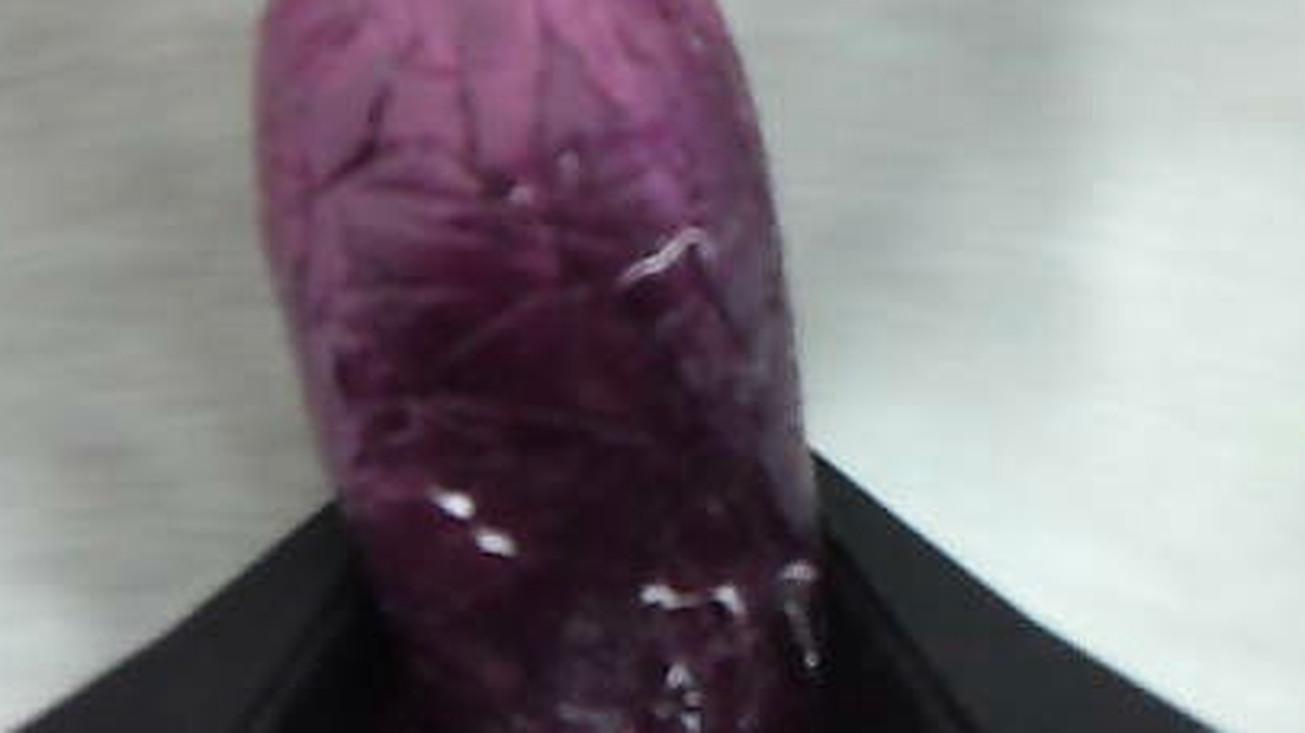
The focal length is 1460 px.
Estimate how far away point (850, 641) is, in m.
0.104
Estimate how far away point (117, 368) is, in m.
0.141
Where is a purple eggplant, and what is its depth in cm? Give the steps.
Pixel: (551, 397)
Opposite edges: (330, 460), (790, 371)
Apparent size = sqrt((790 - 330)^2 + (460 - 371)^2) = 469 px
True size: about 3.1 cm
Distance = focal length * true size / apparent size = 1460 * 3.1 / 469 = 9.7 cm
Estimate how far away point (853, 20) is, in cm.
14.1
